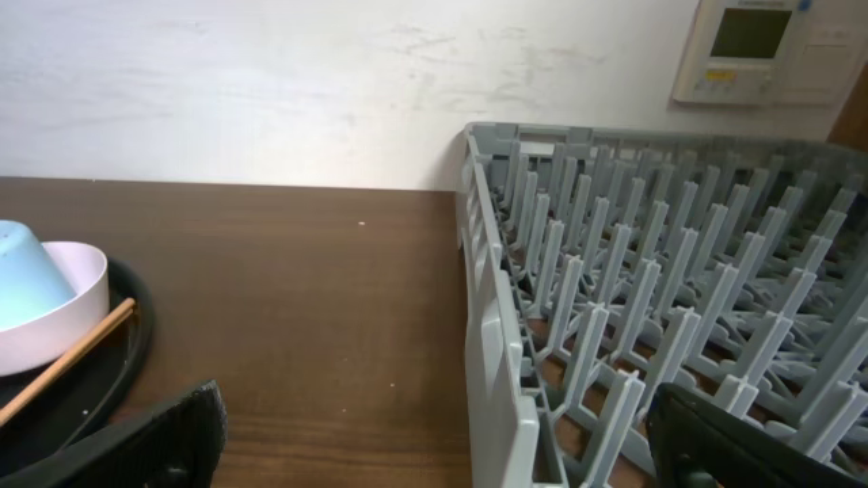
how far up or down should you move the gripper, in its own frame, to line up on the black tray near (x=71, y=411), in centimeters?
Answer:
Down: 14.6 centimetres.
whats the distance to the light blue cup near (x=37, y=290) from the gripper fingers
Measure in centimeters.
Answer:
About 34.6 centimetres.
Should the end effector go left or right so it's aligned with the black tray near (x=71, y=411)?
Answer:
Left.
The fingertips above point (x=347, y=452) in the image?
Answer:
Yes.
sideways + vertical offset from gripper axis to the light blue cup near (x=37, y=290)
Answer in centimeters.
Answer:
Left: 27.6 centimetres / down: 8.6 centimetres.
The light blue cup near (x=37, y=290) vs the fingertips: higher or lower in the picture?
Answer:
Higher.
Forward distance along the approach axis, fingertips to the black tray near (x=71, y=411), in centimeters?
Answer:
About 13.8 centimetres.
